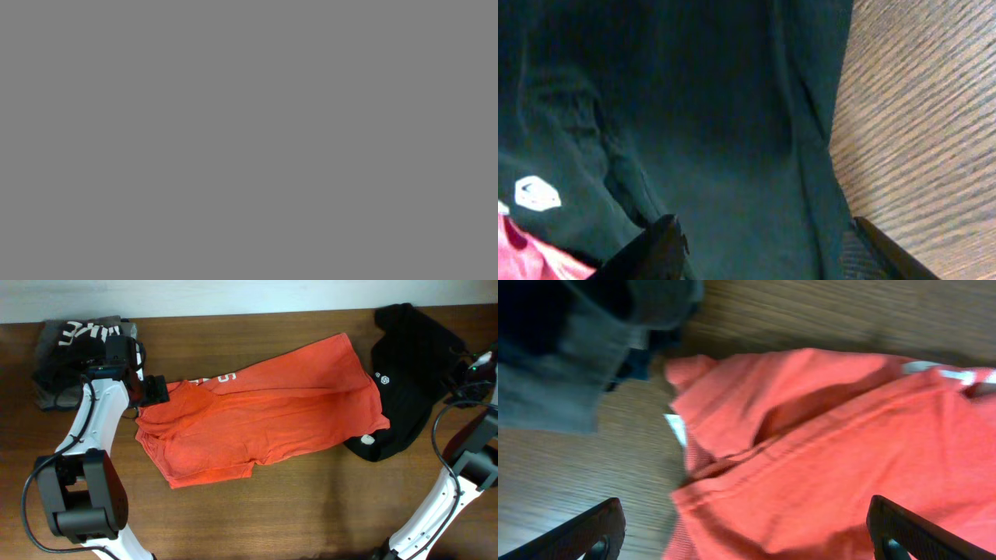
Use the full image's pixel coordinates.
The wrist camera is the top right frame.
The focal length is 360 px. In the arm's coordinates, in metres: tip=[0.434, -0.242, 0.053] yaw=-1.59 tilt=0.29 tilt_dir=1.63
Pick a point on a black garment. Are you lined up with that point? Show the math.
Black garment: pixel (710, 80)
Spot straight below the gripper: (797, 143)
Error right in the image ≈ -0.032 m
Error up in the image ≈ 0.021 m
Image right, in the arm's axes = (cos(yaw), sin(yaw)) = (cos(-1.59), sin(-1.59)) = (-0.019, -1.000)
Image up, in the arm's axes = (-sin(yaw), cos(yaw)) = (1.000, -0.019)
Move = error right · image right + error up · image up = -0.032 · (-0.019, -1.000) + 0.021 · (1.000, -0.019) = (0.022, 0.032) m
Goal = tip + move = (0.434, -0.242) + (0.022, 0.032) = (0.456, -0.210) m
Length of the move = √(0.022² + 0.032²) = 0.039 m
Lined up (within 0.02 m)? 0.039 ≥ 0.02, so no
